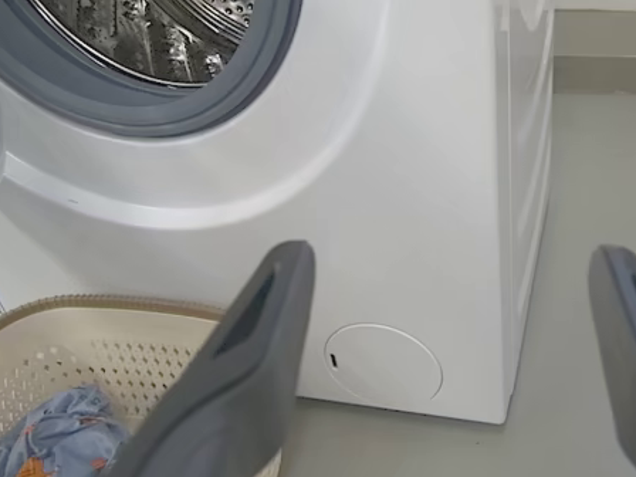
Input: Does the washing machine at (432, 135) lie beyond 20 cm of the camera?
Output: yes
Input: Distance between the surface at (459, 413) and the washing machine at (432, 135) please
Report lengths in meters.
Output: Roughly 0.279 m in a straight line.
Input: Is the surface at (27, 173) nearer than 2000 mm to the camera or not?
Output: yes
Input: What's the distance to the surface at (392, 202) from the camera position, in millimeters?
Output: Approximately 513 mm.
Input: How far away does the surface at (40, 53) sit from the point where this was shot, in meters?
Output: 0.593 m.
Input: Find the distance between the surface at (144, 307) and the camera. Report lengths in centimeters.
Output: Depth: 67.5 cm.
